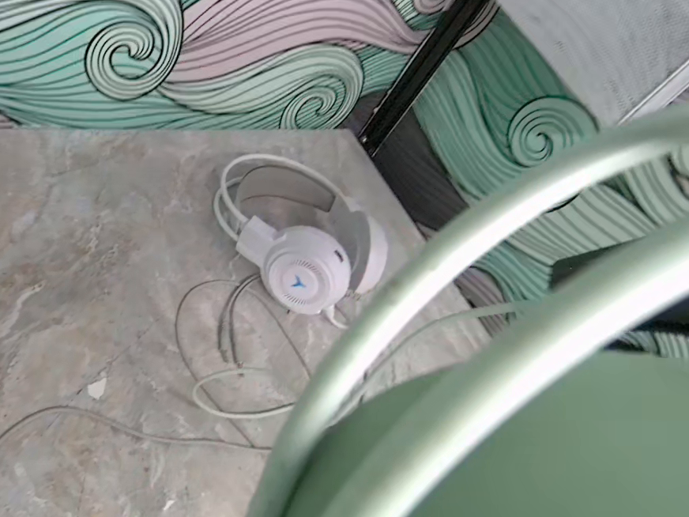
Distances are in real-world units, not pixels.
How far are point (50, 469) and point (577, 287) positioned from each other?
438mm

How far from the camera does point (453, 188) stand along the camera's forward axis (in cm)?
91.6

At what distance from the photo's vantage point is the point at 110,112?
2.101 feet

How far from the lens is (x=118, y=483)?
0.408 m

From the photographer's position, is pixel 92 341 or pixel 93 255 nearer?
pixel 92 341

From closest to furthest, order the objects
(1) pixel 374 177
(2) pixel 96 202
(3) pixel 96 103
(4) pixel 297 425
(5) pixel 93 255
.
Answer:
(4) pixel 297 425 < (5) pixel 93 255 < (2) pixel 96 202 < (3) pixel 96 103 < (1) pixel 374 177

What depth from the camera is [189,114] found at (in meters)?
0.723

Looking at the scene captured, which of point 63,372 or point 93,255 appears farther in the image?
point 93,255

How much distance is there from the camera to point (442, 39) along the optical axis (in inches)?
34.63

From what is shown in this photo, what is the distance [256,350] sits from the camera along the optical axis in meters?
0.564

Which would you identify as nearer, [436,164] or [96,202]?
[96,202]

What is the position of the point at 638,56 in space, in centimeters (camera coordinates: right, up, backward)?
(30.6, 20.1, -64.4)

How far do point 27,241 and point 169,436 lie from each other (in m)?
0.230

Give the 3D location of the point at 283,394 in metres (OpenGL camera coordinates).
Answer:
(-0.068, -0.134, -0.550)

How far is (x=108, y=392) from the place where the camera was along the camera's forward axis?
444 mm

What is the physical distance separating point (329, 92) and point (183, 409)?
1.816ft

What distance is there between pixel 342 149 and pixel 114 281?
48.0 centimetres

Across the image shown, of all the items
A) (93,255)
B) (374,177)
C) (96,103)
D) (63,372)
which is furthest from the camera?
(374,177)

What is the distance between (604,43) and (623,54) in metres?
0.025

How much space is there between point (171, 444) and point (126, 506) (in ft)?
0.210

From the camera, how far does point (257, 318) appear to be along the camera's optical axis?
59.0cm

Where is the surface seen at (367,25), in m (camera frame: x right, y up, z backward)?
(0.026, 0.313, -0.795)

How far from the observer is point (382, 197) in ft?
2.874
